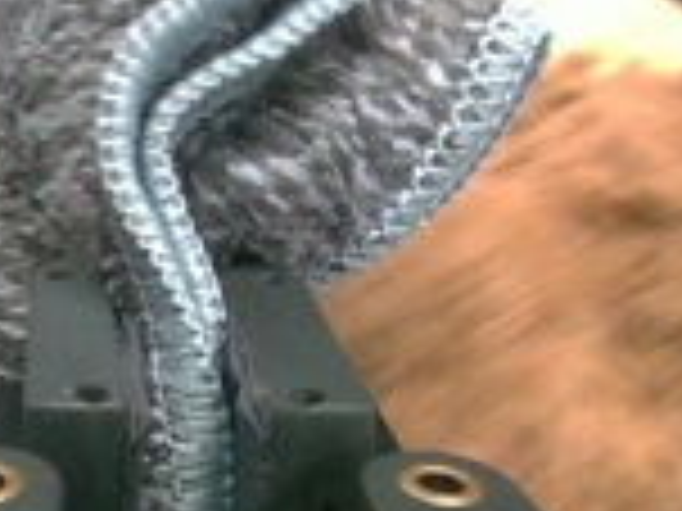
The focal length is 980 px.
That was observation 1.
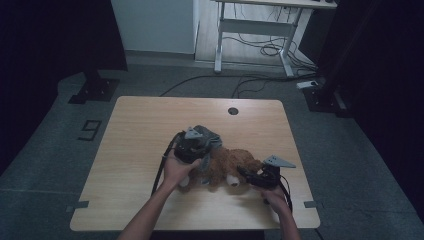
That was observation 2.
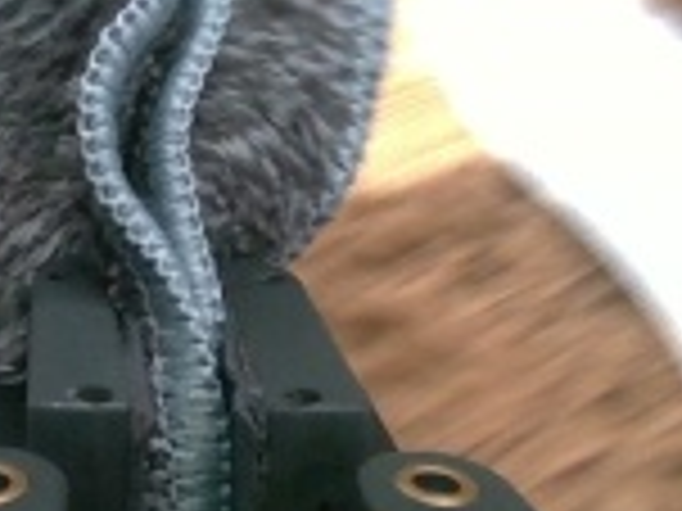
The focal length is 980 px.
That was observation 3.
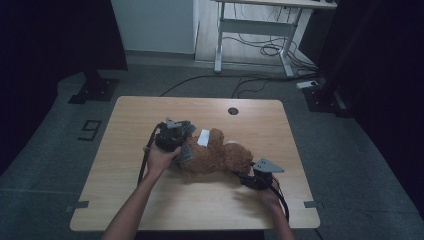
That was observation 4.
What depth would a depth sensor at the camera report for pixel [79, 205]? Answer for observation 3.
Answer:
The camera is 0.113 m from pixel [79, 205].
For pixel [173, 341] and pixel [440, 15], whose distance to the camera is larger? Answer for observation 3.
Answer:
Pixel [440, 15], by depth.
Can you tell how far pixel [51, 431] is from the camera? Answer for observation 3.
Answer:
I'd say 0.081 m.
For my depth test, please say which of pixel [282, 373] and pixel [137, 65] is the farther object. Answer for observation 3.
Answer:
That would be pixel [137, 65].
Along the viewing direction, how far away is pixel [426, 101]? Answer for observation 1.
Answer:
Its depth is about 0.122 m.
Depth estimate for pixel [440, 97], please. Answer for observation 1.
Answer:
About 0.123 m from the camera.
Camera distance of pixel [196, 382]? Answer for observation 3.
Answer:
Roughly 0.100 m from the viewpoint.
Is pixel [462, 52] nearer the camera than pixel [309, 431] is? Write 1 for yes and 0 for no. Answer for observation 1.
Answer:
0
